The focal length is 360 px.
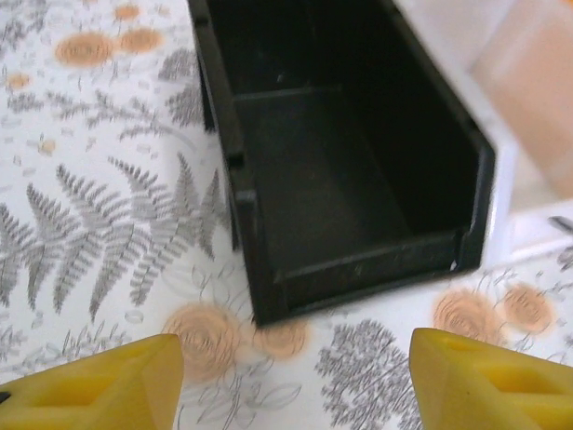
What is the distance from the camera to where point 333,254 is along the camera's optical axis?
0.213m

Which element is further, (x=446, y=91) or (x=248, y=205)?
(x=446, y=91)

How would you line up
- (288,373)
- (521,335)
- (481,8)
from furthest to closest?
(481,8)
(521,335)
(288,373)

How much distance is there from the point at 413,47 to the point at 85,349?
23.0 centimetres

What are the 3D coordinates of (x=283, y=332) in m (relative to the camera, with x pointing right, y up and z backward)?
(-0.002, -0.062, -0.190)

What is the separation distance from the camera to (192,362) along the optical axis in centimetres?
17.8

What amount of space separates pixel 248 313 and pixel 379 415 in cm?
8.2

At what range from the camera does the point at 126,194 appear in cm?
21.9

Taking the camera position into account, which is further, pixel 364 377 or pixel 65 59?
pixel 65 59

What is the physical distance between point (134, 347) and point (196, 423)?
10.5 centimetres

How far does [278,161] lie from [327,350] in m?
0.121

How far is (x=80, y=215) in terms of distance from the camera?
0.686 feet

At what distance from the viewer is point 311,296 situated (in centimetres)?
16.5

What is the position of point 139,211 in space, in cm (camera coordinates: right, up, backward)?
(-8.7, 0.2, -21.5)

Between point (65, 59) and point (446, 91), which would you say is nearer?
point (446, 91)

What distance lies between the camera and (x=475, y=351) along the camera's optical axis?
2.96 inches

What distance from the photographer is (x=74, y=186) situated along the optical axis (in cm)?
21.8

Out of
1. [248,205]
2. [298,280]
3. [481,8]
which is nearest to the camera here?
[248,205]

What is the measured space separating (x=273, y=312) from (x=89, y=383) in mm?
93

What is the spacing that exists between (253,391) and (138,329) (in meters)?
0.066

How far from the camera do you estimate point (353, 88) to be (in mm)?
265

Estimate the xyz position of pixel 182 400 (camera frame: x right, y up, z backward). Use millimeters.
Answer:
(-49, -88, -170)

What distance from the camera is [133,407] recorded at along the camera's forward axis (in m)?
0.068
